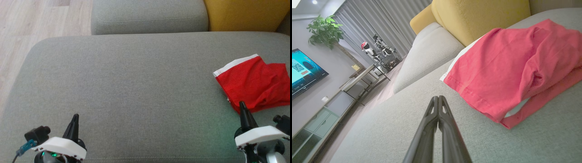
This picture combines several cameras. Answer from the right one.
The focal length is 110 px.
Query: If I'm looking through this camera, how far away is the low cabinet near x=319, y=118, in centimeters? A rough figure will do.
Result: about 174cm
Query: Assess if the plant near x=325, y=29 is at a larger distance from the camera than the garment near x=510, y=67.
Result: yes
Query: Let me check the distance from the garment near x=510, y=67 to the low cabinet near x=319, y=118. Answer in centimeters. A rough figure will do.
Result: about 262cm
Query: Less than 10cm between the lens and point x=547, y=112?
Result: no
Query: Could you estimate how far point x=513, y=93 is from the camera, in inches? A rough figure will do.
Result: about 6in
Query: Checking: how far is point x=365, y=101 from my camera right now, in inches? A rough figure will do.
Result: about 95in
